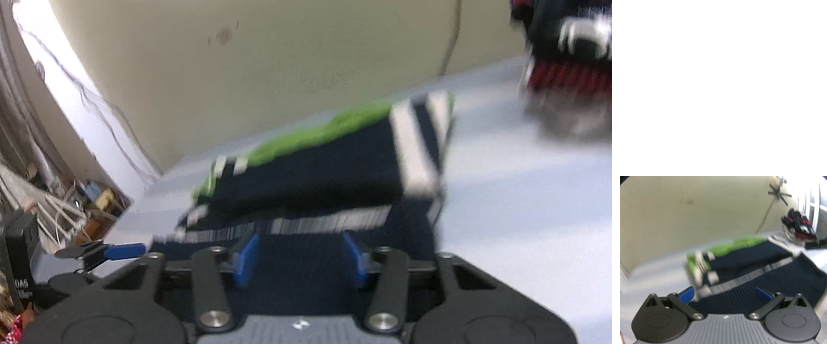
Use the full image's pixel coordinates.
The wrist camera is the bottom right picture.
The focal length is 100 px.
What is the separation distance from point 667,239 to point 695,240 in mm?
163

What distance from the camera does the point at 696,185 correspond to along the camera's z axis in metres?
0.332

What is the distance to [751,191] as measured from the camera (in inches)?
16.30

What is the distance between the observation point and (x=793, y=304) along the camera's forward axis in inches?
2.59

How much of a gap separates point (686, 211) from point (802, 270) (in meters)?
0.548

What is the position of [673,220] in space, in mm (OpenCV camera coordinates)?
(-268, -228, 400)

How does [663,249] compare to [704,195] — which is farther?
[663,249]

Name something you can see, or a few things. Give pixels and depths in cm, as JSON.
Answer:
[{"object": "desk", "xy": [652, 274], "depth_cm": 33.4}, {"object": "navy garment", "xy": [749, 277], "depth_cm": 24.0}]

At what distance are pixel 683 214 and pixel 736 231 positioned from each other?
0.311 metres

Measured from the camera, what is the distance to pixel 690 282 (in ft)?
0.923

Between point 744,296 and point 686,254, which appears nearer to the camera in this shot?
point 744,296

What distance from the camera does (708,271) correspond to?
27.6 cm

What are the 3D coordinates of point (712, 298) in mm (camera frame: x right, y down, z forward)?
(-29, 74, 201)

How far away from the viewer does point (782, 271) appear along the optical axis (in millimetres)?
237

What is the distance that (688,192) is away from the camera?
1.128ft

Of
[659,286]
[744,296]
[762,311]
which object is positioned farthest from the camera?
[659,286]

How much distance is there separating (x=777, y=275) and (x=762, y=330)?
0.218 meters

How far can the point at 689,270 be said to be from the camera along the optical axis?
1.078 feet
